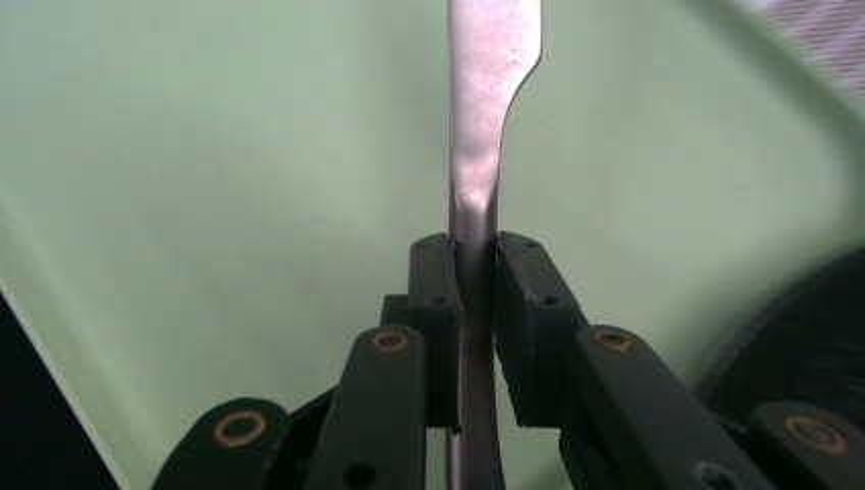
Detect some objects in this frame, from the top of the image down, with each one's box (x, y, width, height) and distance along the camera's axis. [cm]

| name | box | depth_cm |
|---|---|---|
| light green tray | [0, 0, 865, 488] | 17.5 |
| black round object | [698, 249, 167, 182] | 13.1 |

